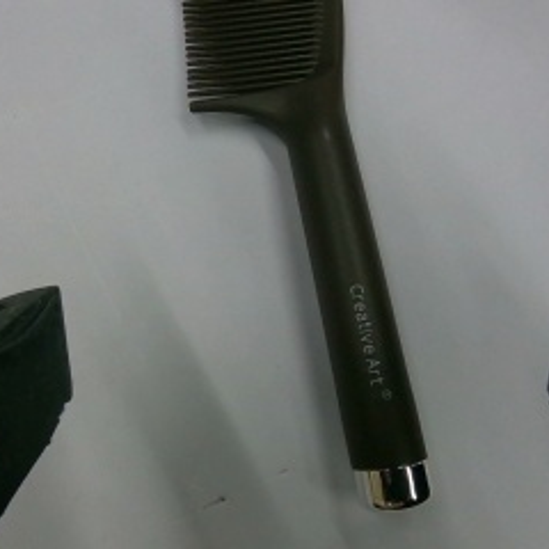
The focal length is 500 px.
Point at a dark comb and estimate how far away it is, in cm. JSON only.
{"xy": [252, 37], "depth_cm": 14.9}
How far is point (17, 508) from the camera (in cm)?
12.3
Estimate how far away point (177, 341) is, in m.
0.14
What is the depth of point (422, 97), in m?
0.16
